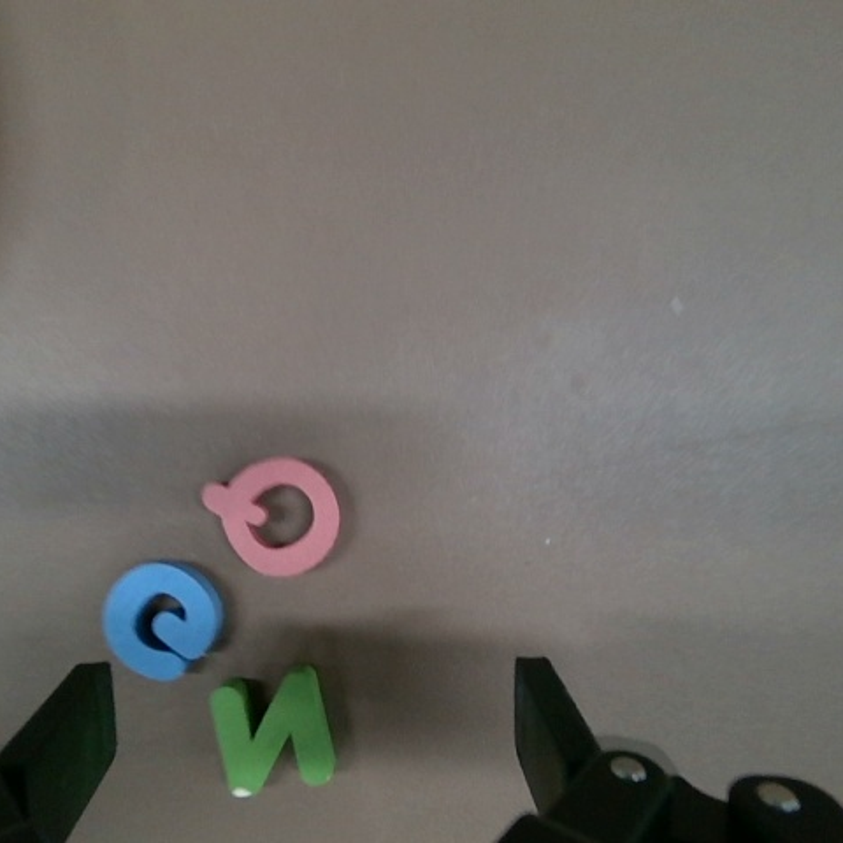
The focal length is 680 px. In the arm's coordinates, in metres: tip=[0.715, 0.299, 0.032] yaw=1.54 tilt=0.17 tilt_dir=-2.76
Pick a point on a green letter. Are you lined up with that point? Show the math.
Green letter: pixel (252, 747)
Where the gripper would land: (328, 635)
Gap right in the image ≈ -0.021 m
Gap up in the image ≈ -0.029 m
Image right, in the arm's axes = (cos(yaw), sin(yaw)) = (cos(1.54), sin(1.54)) = (0.031, 1.000)
Image up, in the arm's axes = (-sin(yaw), cos(yaw)) = (-1.000, 0.031)
Move = gap right × image right + gap up × image up = -0.021 × (0.031, 1.000) + (-0.029) × (-1.000, 0.031) = (0.028, -0.022) m
New position = tip + move = (0.715, 0.299) + (0.028, -0.022) = (0.743, 0.277) m
Length of the move = √(0.028² + (-0.022)²) = 0.036 m
Lined up (within 0.02 m)? 0.036 ≥ 0.02, so no
